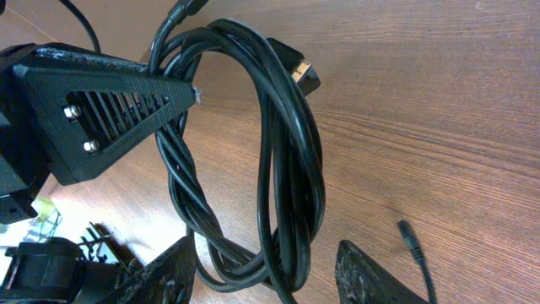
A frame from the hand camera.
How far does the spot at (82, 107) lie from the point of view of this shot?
I'd say 5.6 inches.

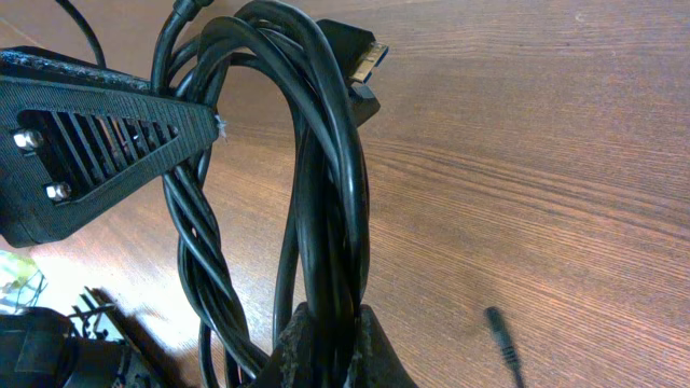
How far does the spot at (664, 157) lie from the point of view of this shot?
I'd say 10.7 inches.

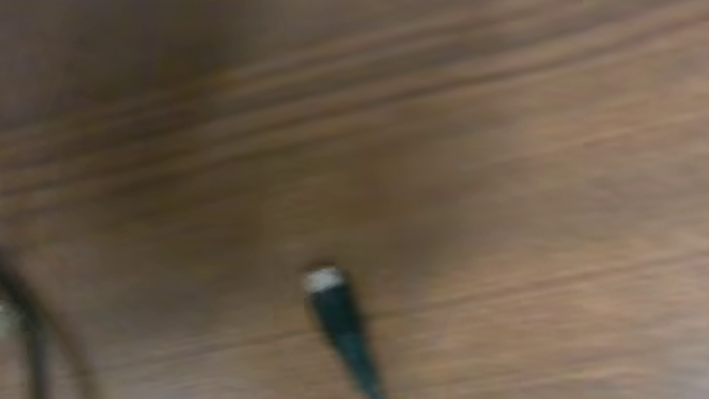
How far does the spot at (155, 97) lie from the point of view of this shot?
I'd say 10.7 inches.

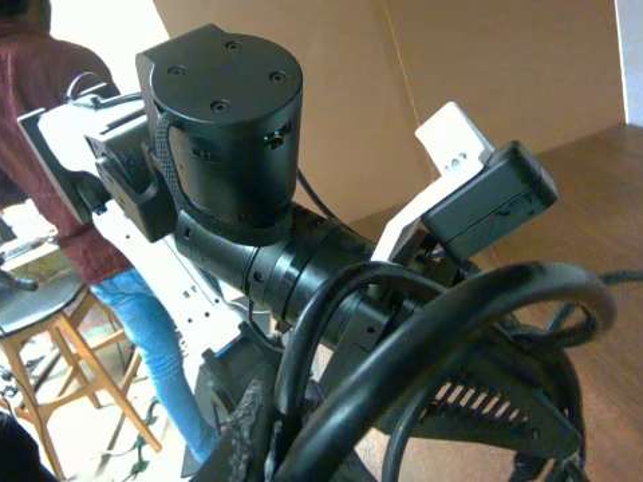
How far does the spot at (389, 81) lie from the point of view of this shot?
I'd say 34.9 inches.

